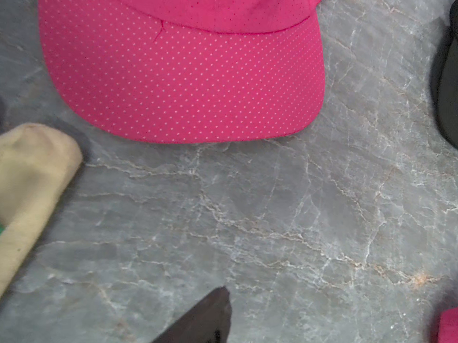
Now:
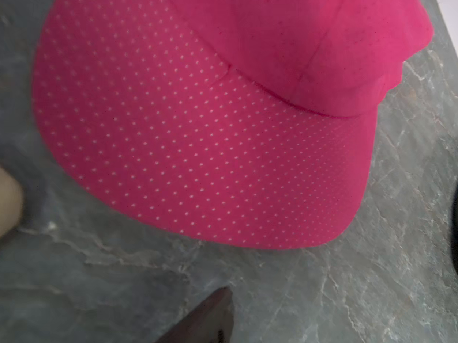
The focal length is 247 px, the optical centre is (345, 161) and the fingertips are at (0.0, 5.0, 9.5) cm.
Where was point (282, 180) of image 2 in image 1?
[233, 91]
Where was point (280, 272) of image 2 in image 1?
[266, 164]
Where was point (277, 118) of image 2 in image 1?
[212, 47]
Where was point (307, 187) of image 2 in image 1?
[257, 93]
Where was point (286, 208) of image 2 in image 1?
[244, 110]
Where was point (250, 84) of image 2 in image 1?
[181, 29]
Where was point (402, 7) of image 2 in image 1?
out of view
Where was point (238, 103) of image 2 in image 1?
[178, 46]
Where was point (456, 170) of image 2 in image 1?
[428, 51]
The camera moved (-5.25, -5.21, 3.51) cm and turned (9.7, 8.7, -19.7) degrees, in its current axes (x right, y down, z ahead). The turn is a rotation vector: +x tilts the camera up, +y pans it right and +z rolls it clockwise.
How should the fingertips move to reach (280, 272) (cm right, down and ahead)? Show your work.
Match in image 1: (266, 164)
Lens distortion: small
Without the rotation = (266, 164) rotated by (-9.7, -8.7, 19.7) degrees = (219, 171)
Shift in y = 171 - 272 = -101 px
Pixels from centre = 171 - 161 = 10 px
Depth = (focal length · move down - pixels from centre · move ahead) / shift = (247 · (-5.21) - 10 · 3.51) / (-101) = (-1286.87 - 35.1) / (-101) = -1321.97 / (-101) = 13.1 cm
Right of the camera ≈ -3.5 cm
Down from the camera ≈ 5.6 cm
From the fingertips = (right, down, depth) - fingertips = (-3.5, 5.6, 13.1) - (0.0, 5.0, 9.5) = (-3.5, 0.6, 3.6) cm
Between the fingers? no
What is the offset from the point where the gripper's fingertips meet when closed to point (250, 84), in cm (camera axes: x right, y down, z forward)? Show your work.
Match in image 1: (181, 29)
Lens distortion: small
Without the rotation = (181, 29) rotated by (-9.7, -8.7, 19.7) degrees = (191, 16)
Shift in y = 16 - 84 = -68 px
Pixels from centre = 16 - 161 = -145 px
Depth = (focal length · move down - pixels from centre · move ahead) / shift = (247 · (-5.21) - (-145) · 3.51) / (-68) = (-1286.87 - (-508.95)) / (-68) = -777.92 / (-68) = 11.4 cm
Right of the camera ≈ -4.4 cm
Down from the camera ≈ -3.3 cm
From the fingertips = (right, down, depth) - fingertips = (-4.4, -3.3, 11.4) - (0.0, 5.0, 9.5) = (-4.4, -8.3, 1.9) cm
Between the fingers? no
